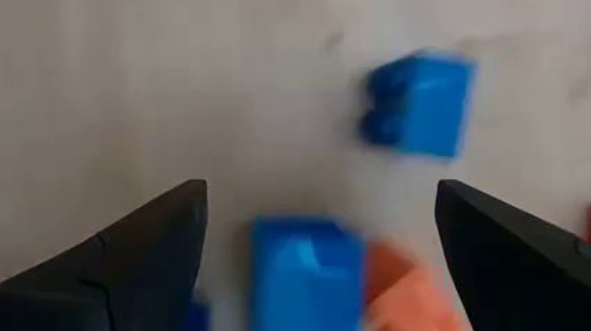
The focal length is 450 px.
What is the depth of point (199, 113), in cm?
15.6
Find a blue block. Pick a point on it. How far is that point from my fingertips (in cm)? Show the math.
Where the fingertips would meet: at (323, 195), depth ≈ 10.9 cm
Blue block: at (307, 295), depth ≈ 12.9 cm
Ahead = object depth − fingertip depth = 12.9 − 10.9 = 2.0 cm
Right of the fingertips ≈ -0.3 cm
Down from the fingertips ≈ 3.2 cm
Distance = √(ahead² + right² + down²) = √(2.0² + (-0.3)² + 3.2²) = 3.8 cm
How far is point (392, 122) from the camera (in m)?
0.14
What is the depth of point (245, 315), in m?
0.16
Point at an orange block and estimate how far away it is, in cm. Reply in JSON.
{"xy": [410, 312], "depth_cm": 13.3}
